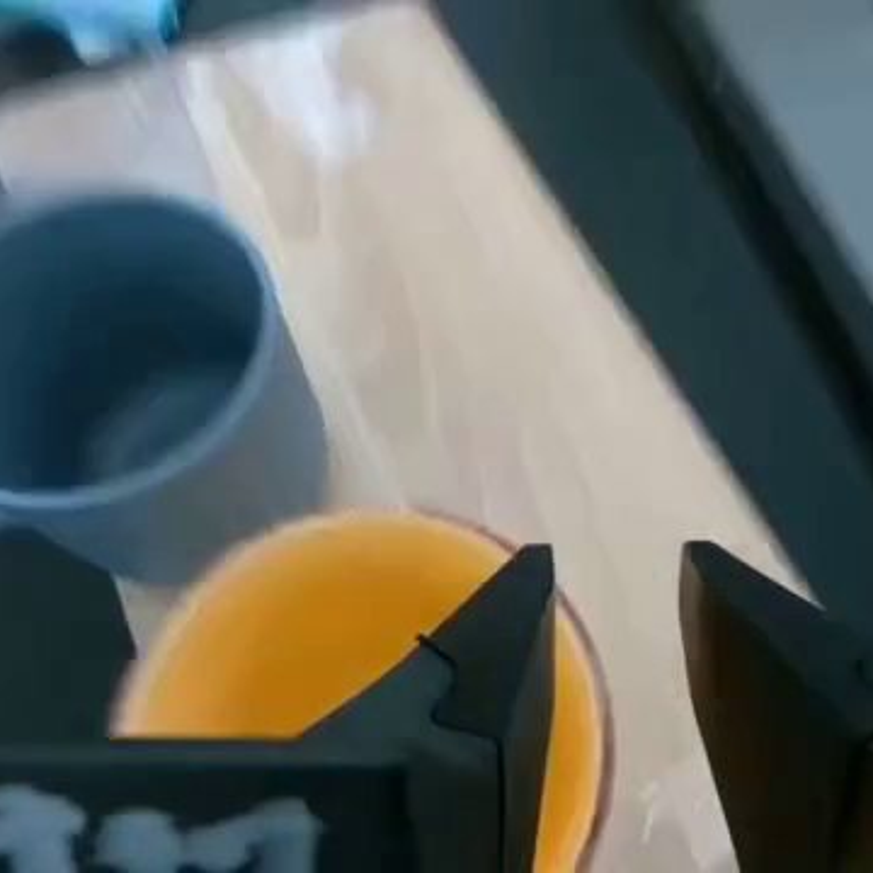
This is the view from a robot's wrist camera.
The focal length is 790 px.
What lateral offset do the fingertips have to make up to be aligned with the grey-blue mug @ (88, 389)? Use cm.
Left by 14.6 centimeters
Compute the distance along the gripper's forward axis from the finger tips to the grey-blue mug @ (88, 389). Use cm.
13.0 centimeters
